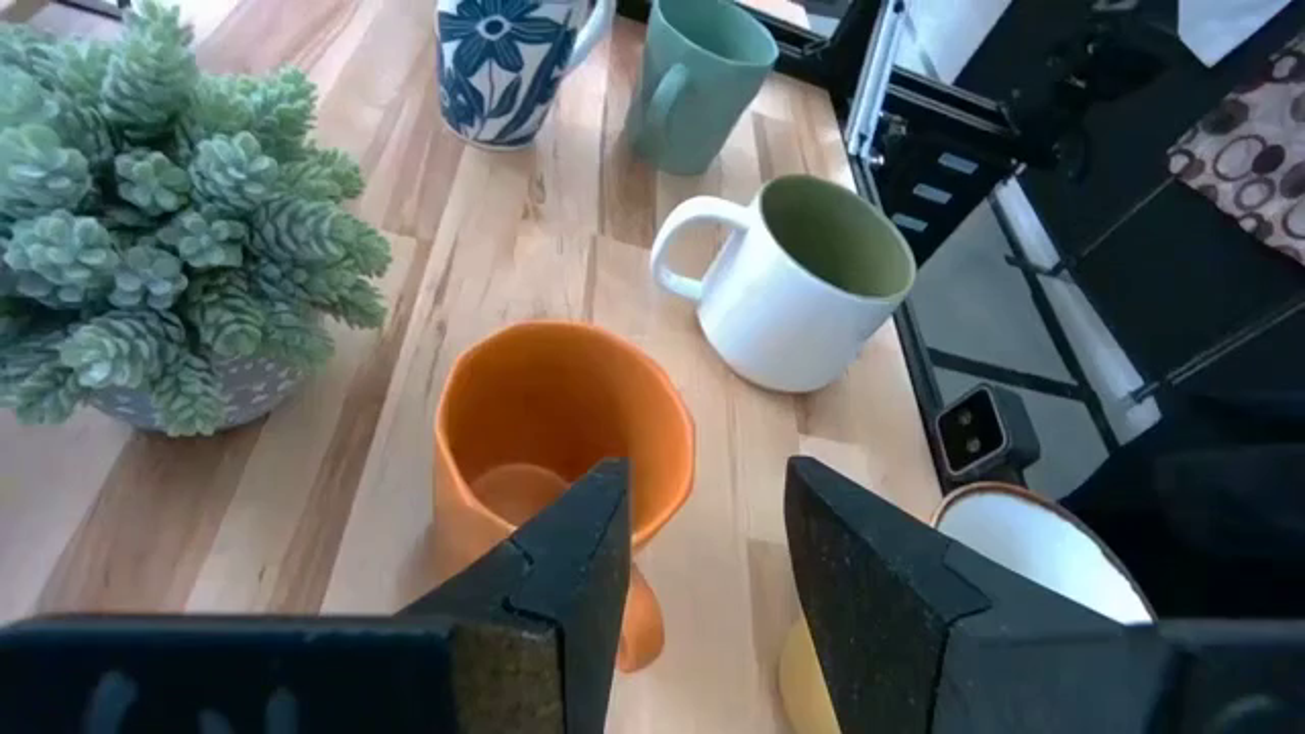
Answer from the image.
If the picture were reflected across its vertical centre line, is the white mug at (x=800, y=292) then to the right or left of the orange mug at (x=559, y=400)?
left

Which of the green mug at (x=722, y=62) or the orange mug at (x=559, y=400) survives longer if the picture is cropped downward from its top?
the orange mug

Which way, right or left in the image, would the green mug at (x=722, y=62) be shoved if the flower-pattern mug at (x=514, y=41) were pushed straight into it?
right

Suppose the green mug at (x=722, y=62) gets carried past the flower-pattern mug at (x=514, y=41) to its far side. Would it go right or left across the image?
left

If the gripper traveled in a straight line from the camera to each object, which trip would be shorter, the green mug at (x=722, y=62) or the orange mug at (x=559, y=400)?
the orange mug

